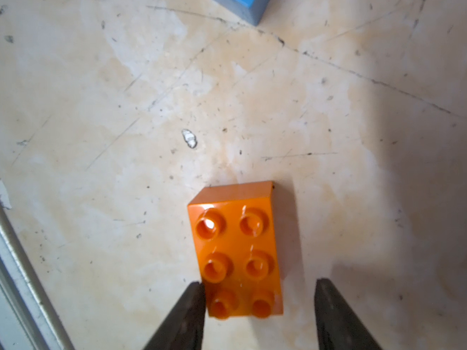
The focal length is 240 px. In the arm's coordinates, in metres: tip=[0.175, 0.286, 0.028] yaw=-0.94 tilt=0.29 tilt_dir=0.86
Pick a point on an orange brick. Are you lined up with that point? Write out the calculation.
Orange brick: at (238, 249)
Going straight down, the gripper lands at: (257, 303)
Error right in the picture ≈ -0.008 m
Error up in the picture ≈ 0.022 m
Picture right, in the arm's axes = (cos(yaw), sin(yaw)) = (cos(-0.94), sin(-0.94)) = (0.590, -0.808)
Picture up, in the arm's axes = (-sin(yaw), cos(yaw)) = (0.808, 0.590)
Move = error right × picture right + error up × picture up = -0.008 × (0.590, -0.808) + 0.022 × (0.808, 0.590) = (0.013, 0.019) m
Goal = tip + move = (0.175, 0.286) + (0.013, 0.019) = (0.188, 0.305) m
Length of the move = √(0.013² + 0.019²) = 0.023 m
Lined up (within 0.02 m)? 0.023 ≥ 0.02, so no
